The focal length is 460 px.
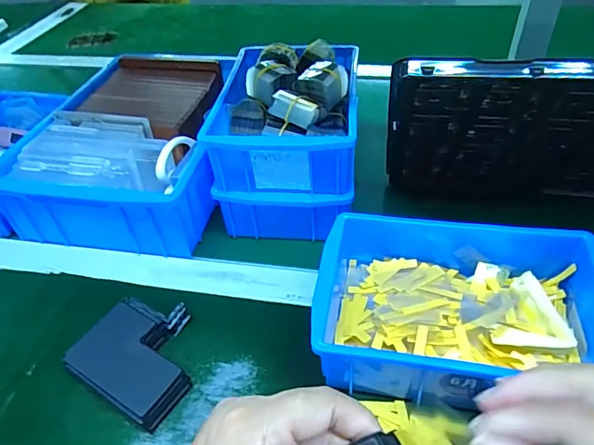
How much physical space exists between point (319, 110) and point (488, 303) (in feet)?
0.71

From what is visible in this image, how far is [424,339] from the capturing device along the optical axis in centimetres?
33.5

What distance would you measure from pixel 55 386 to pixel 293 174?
0.25 metres

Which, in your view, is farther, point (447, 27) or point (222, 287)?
point (447, 27)

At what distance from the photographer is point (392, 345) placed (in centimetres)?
33.8

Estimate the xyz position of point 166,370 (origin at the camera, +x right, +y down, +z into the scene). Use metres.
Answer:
(-0.095, 0.108, 0.336)

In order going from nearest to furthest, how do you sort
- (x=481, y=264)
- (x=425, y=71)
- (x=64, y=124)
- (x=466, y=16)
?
1. (x=425, y=71)
2. (x=481, y=264)
3. (x=64, y=124)
4. (x=466, y=16)

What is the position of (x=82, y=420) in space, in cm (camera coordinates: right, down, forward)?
(-15.6, 14.4, 33.4)

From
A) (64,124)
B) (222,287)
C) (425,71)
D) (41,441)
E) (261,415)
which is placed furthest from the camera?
(64,124)

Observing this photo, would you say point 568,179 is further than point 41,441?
Yes

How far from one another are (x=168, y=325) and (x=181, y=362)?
0.03 m

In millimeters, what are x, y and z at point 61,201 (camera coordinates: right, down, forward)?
(-219, -19, 427)

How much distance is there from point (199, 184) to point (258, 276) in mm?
109

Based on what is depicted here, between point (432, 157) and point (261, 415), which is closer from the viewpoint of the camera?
point (261, 415)

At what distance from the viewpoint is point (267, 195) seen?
0.42 meters

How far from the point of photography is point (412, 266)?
0.39 meters

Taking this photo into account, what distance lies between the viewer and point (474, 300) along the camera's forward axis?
36.8cm

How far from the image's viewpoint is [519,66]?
0.909ft

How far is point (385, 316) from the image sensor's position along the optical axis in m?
0.35

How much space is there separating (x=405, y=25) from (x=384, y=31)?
4.7 cm

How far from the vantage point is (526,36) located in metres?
0.64

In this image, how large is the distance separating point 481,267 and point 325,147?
163 millimetres

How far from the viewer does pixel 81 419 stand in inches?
13.15
